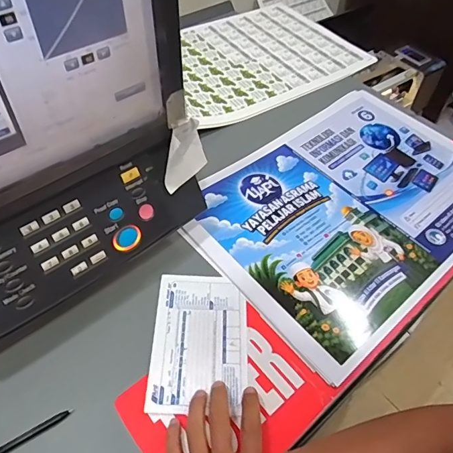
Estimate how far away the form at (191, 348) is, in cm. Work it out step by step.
Opposite edges: (185, 275), (185, 414)
Physical span ≈ 16.0 cm
Span in pixels = 414 − 275 = 139 px
Focal length ≈ 420 px
Distance = focal length × physical span ÷ span in pixels = 420 × 16.0 ÷ 139 = 48.3 cm
